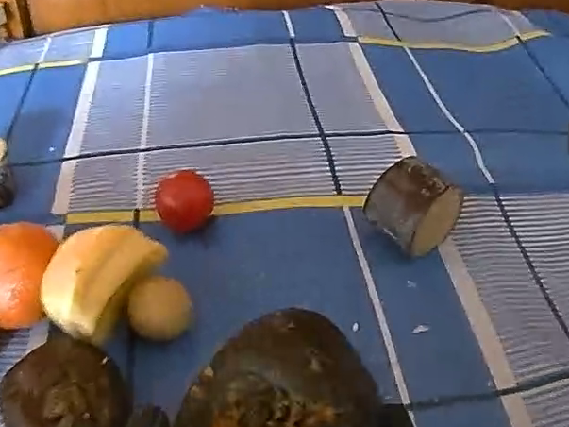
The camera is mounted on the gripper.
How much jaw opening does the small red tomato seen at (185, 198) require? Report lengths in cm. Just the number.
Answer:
2.5
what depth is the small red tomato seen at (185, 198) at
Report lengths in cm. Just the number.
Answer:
24.0
